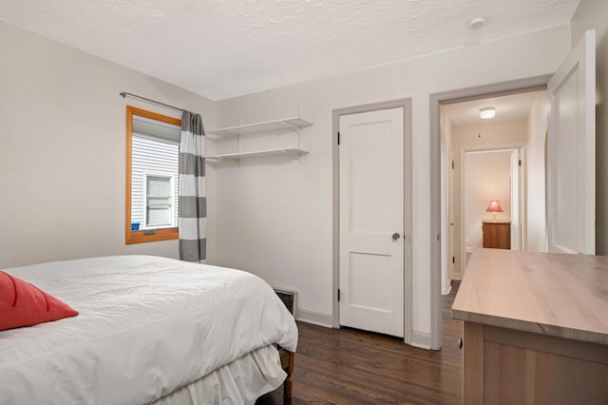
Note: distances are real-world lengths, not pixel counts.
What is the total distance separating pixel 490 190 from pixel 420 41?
214 inches

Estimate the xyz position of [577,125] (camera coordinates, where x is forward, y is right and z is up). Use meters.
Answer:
(1.82, 1.52, 0.43)

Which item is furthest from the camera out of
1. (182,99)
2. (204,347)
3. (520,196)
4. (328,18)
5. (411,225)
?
(520,196)

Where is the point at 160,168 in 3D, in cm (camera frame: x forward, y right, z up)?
(348, -153, 36)

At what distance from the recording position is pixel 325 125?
3.32m

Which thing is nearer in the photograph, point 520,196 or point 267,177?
point 267,177

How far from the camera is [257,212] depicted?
12.4 feet

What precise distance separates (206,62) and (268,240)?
75.2 inches

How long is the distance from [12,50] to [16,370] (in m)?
2.50

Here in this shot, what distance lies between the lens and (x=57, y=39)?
260 cm

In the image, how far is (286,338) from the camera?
6.39 feet

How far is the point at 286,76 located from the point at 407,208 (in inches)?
70.0

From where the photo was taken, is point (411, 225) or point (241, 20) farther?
point (411, 225)

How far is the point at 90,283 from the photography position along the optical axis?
1.73m

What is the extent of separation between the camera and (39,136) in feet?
8.28

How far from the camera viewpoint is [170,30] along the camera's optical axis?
2.45m

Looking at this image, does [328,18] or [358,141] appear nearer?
[328,18]

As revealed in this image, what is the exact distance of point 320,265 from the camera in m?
3.35

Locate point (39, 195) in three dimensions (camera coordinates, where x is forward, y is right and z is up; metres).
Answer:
(2.52, -2.04, 0.05)

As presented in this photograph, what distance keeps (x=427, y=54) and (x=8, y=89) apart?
10.7 feet

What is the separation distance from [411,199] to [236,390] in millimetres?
2038

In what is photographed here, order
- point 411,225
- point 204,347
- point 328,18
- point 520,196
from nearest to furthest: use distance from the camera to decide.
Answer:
point 204,347
point 328,18
point 411,225
point 520,196

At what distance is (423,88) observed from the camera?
2.85m
